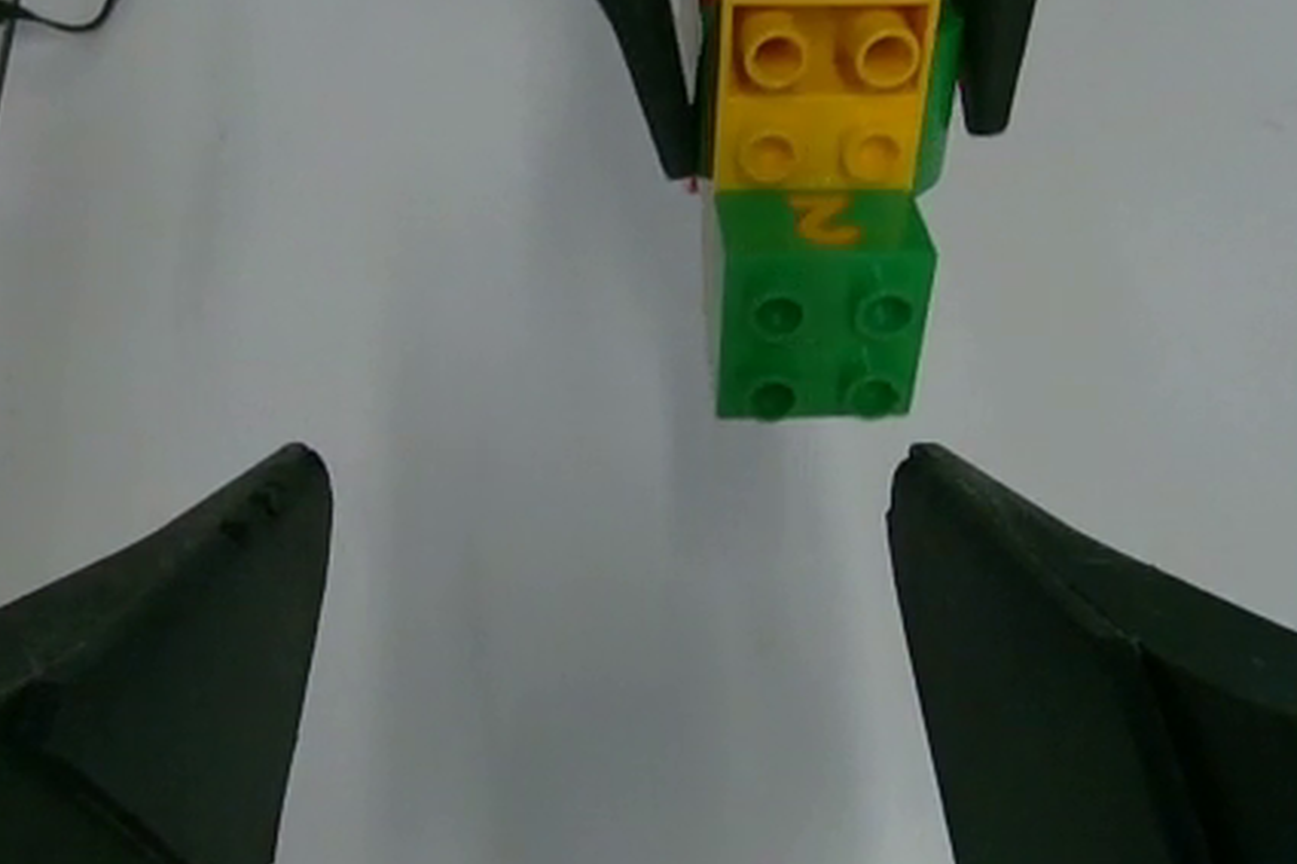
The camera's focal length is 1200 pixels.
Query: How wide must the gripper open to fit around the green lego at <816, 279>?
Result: 3.3 cm
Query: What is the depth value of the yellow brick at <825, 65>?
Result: 18.3 cm
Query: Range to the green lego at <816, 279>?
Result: 17.9 cm
